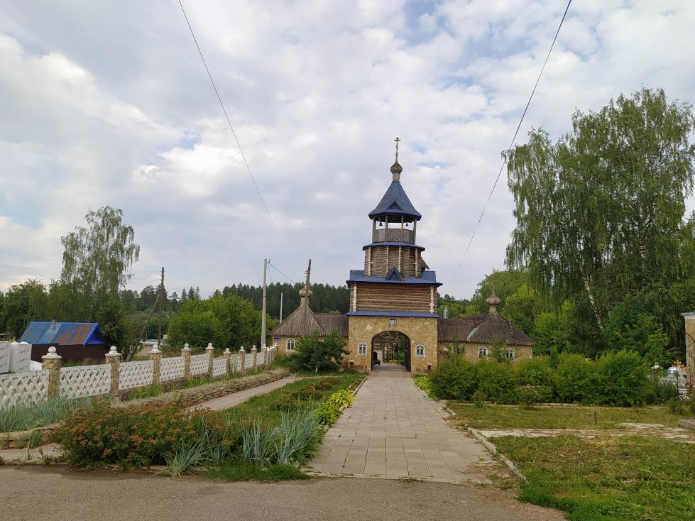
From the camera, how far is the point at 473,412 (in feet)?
40.3

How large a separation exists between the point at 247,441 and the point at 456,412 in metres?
7.56

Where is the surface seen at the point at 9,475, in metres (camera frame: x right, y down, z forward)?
(-3.47, 2.22, 5.33)

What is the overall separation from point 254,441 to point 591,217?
2068 centimetres

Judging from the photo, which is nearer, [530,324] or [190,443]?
[190,443]

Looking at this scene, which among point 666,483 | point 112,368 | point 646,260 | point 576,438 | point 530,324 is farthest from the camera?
point 530,324

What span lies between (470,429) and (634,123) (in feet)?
60.7

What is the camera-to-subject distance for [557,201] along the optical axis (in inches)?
923

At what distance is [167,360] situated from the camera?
14225mm

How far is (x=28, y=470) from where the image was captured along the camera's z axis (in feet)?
18.4

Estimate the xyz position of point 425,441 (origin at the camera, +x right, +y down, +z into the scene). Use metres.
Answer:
(1.26, 2.93, 8.34)

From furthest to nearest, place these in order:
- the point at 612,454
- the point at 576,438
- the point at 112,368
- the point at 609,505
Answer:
1. the point at 112,368
2. the point at 576,438
3. the point at 612,454
4. the point at 609,505

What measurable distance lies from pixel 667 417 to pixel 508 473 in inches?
326

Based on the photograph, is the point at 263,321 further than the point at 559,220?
Yes

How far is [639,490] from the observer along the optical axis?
533 cm

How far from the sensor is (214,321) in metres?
45.7

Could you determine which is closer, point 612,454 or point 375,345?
point 612,454

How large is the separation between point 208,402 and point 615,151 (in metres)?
19.6

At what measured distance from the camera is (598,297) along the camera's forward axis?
22.8m

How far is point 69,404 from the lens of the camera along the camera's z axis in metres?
8.48

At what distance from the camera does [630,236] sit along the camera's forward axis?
2211cm

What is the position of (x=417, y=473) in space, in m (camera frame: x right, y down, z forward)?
(0.82, 2.49, 6.01)

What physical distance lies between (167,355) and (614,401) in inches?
846
